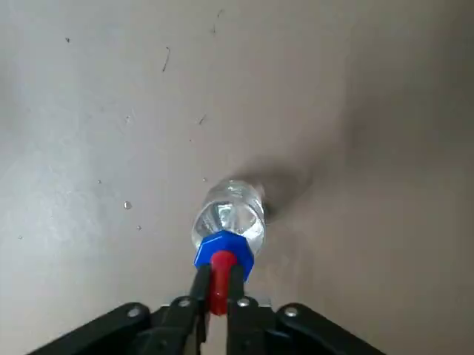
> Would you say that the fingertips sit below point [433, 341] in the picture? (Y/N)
N
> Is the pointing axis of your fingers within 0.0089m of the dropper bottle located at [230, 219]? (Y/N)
N
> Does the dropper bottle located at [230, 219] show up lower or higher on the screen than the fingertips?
higher
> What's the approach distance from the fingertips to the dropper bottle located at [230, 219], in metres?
roughly 0.055m
